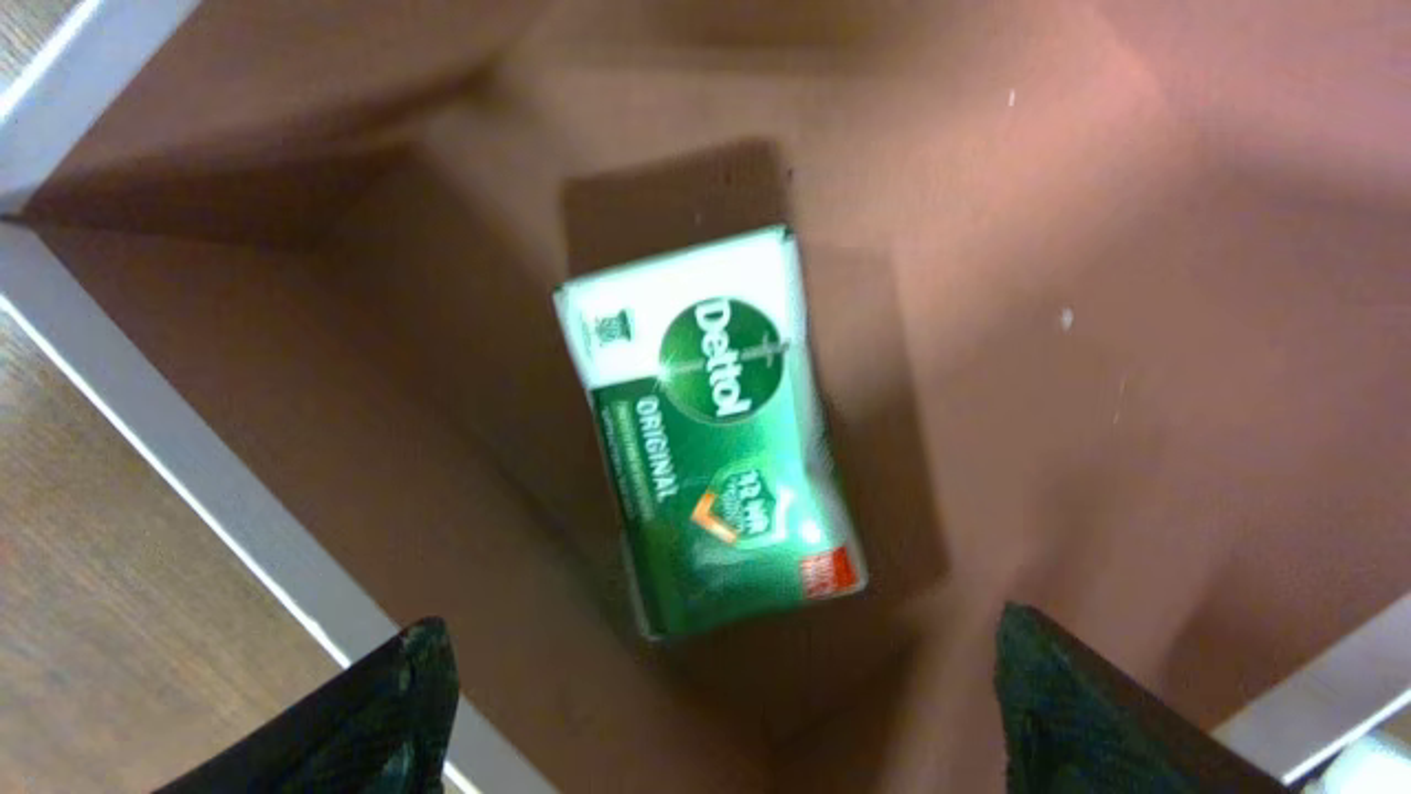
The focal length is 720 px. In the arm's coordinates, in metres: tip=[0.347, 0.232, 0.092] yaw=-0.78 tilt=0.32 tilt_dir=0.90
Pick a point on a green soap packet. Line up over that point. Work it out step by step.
Green soap packet: pixel (706, 431)
Where the gripper would land: (711, 514)
Error right in the picture ≈ -0.001 m
Error up in the picture ≈ 0.020 m
Picture right, in the arm's axes = (cos(yaw), sin(yaw)) = (cos(-0.78), sin(-0.78)) = (0.711, -0.703)
Picture up, in the arm's axes = (-sin(yaw), cos(yaw)) = (0.703, 0.711)
Move = error right × picture right + error up × picture up = -0.001 × (0.711, -0.703) + 0.020 × (0.703, 0.711) = (0.013, 0.015) m
Target = tip + move = (0.347, 0.232) + (0.013, 0.015) = (0.360, 0.247) m
Length of the move = √(0.013² + 0.015²) = 0.01985 m
Lined up before moving (within 0.02 m)? 0.01985 < 0.02, so yes
